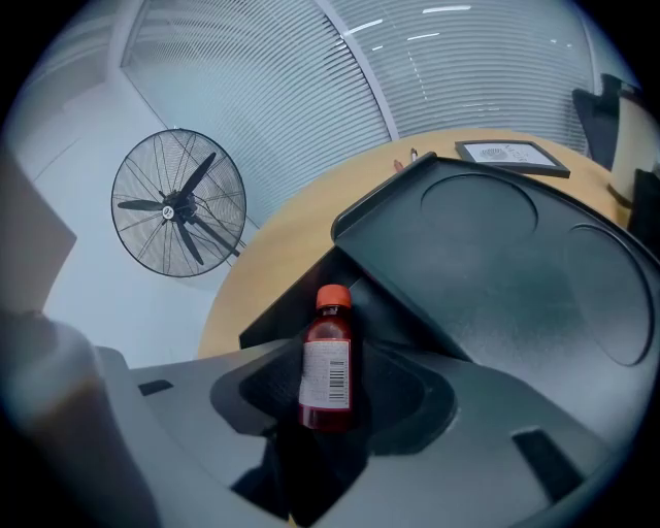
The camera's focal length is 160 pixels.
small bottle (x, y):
328,355
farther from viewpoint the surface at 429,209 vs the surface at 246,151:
the surface at 246,151
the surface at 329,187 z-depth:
429 mm
